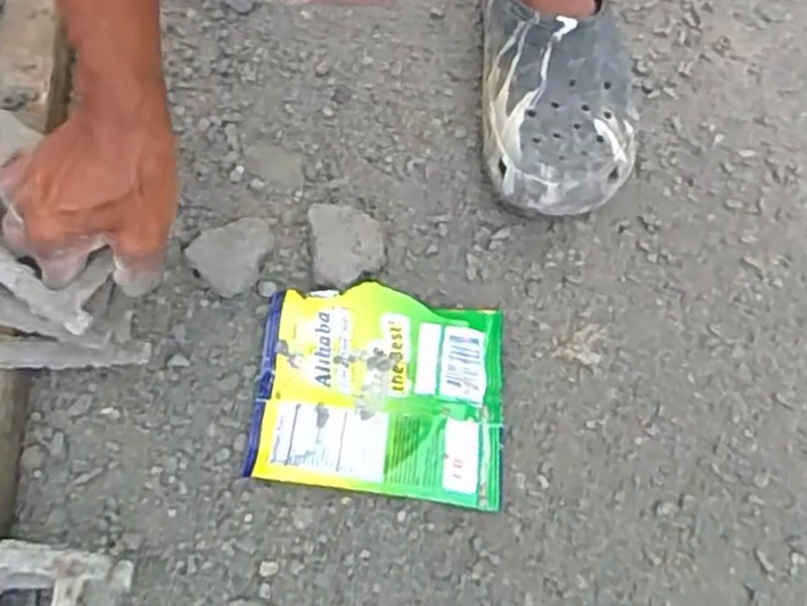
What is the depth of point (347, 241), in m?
0.576
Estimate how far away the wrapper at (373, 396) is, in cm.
54.5
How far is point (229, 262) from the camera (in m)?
0.565
